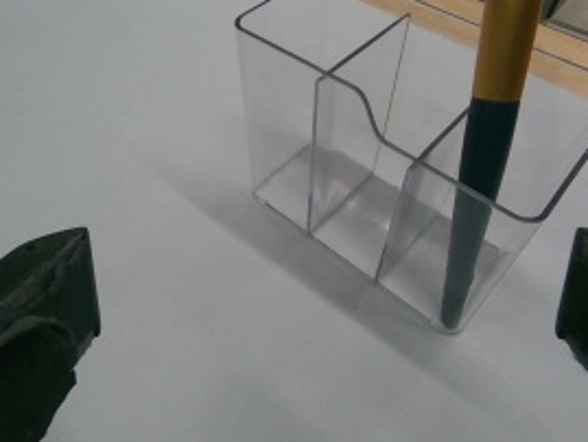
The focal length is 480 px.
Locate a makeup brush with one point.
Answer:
(486, 147)

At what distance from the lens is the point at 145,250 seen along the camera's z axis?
0.237 m

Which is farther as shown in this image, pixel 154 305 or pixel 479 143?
pixel 154 305

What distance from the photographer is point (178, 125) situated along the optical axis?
0.956 feet

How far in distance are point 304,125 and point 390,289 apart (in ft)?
0.287

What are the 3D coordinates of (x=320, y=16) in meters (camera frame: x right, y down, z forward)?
(0.012, -0.091, 0.213)

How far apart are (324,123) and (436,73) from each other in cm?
6.3

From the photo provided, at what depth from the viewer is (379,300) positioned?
221mm

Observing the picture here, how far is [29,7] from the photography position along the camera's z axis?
37.0cm

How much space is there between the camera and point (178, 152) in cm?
27.8

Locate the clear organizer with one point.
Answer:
(431,147)

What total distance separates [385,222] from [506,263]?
46mm

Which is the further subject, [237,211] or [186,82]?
[186,82]

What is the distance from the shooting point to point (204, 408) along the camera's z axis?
0.192 m

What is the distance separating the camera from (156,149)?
27.8 cm

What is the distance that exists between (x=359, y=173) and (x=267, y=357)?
0.088 metres

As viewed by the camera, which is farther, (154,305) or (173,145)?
(173,145)

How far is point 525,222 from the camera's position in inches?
5.55

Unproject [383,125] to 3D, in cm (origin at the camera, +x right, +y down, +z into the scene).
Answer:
(4.4, -4.7, 23.6)
